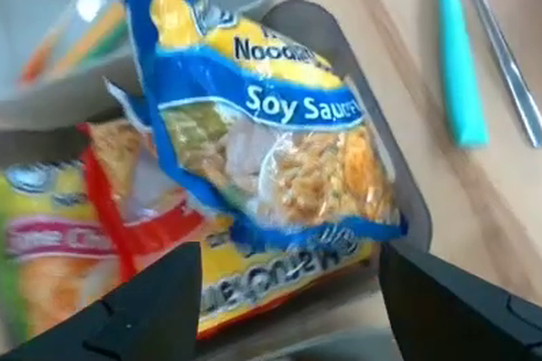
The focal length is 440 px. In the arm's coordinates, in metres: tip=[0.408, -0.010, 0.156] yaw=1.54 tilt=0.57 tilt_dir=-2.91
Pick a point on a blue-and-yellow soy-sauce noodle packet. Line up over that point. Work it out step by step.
Blue-and-yellow soy-sauce noodle packet: at (261, 140)
Going straight down, the gripper lands at: (315, 268)
Offset right in the image ≈ -0.014 m
Offset up in the image ≈ 0.043 m
Image right, in the arm's axes = (cos(yaw), sin(yaw)) = (cos(1.54), sin(1.54)) = (0.031, 1.000)
Image up, in the arm's axes = (-sin(yaw), cos(yaw)) = (-1.000, 0.031)
Move = offset right × image right + offset up × image up = -0.014 × (0.031, 1.000) + 0.043 × (-1.000, 0.031) = (-0.043, -0.013) m
New position = tip + move = (0.408, -0.010) + (-0.043, -0.013) = (0.365, -0.023) m
Distance to move = √((-0.043)² + (-0.013)²) = 0.045 m
Already lined up (within 0.02 m)? 0.045 ≥ 0.02, so no
